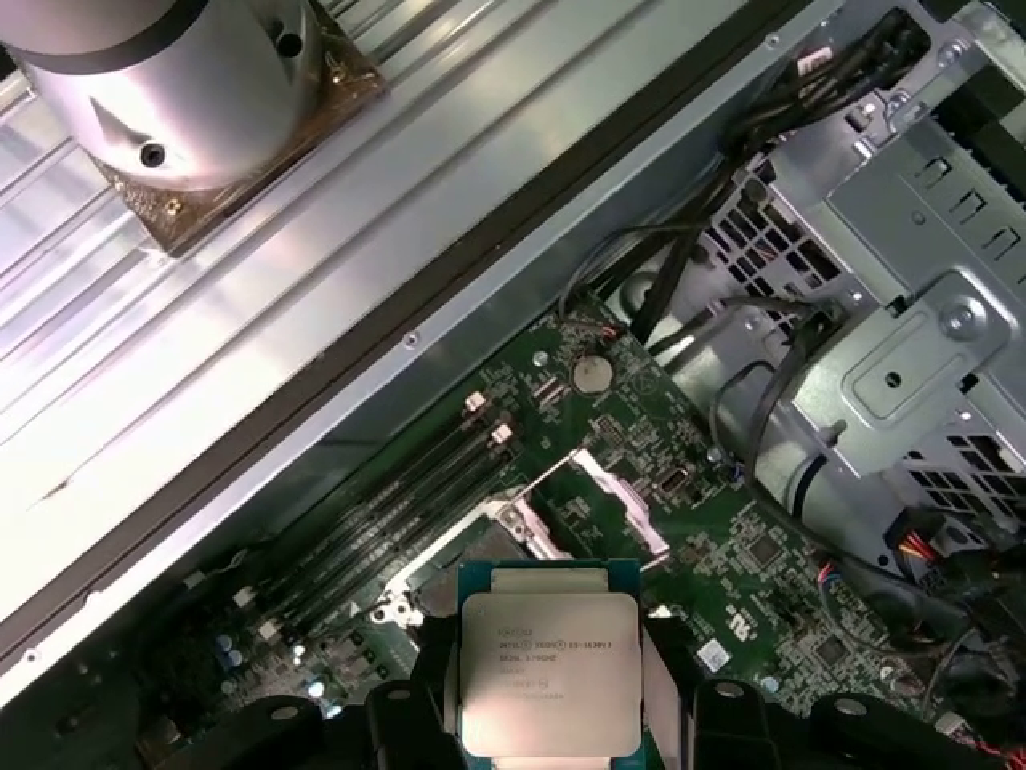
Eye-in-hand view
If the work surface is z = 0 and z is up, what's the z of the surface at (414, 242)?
Approx. 0.000 m
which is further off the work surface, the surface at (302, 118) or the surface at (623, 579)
The surface at (623, 579)
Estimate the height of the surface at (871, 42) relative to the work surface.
Approx. 0.130 m
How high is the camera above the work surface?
Approx. 0.342 m
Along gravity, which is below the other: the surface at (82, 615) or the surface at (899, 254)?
The surface at (899, 254)
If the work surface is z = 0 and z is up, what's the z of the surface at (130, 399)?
Approx. 0.000 m
